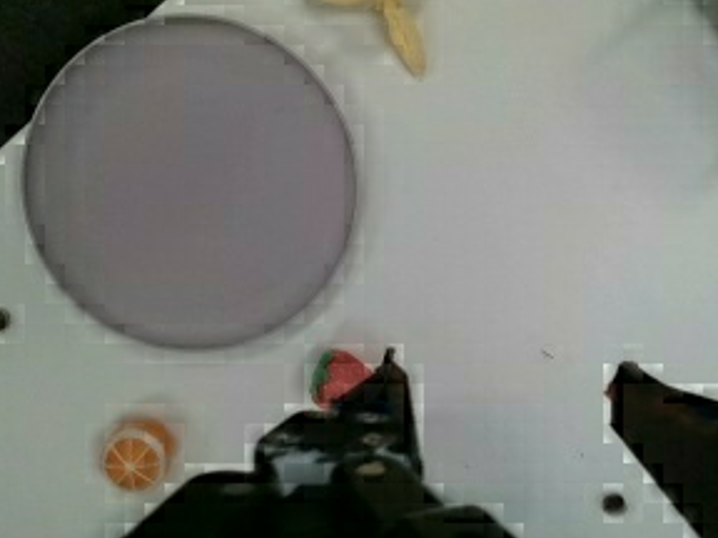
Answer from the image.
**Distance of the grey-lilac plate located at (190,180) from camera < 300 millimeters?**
no

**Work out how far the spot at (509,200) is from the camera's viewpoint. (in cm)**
I'd estimate 58.5 centimeters.

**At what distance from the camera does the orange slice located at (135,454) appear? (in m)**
Estimated at 0.569 meters.

